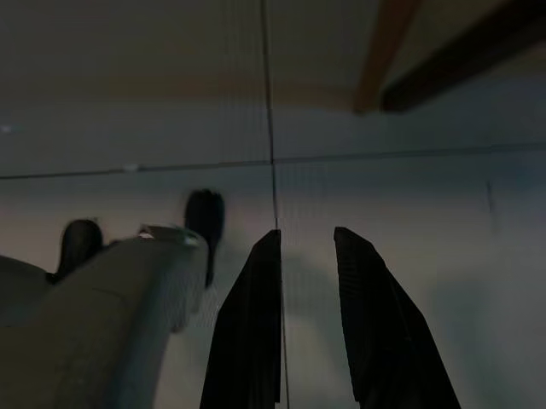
Question: What's nearer the camera in this picture, the spot at pixel [358, 258] or the spot at pixel [242, 54]?
Answer: spot at pixel [358, 258]

Question: Say whether the spot at pixel [257, 270] sits closer to the lens than the spot at pixel [369, 77] does. True or false?
Answer: True.

Question: Tell me the distance between the spot at pixel [204, 199] and the spot at pixel [257, 270]. (Unit: centimeters) Number only.
Answer: 54.5

Question: In this picture, how far from the camera is the spot at pixel [204, 199]? (Unit: centimeters) Number only.
Answer: 61.6

Question: I want the one farther from the camera, the spot at pixel [252, 73] or the spot at pixel [154, 302].
Answer: spot at pixel [252, 73]

Question: Compute the norm of the vector from the spot at pixel [154, 302] to the spot at pixel [252, 73]. (Unit: centimeters) Number only.
Answer: 55.6

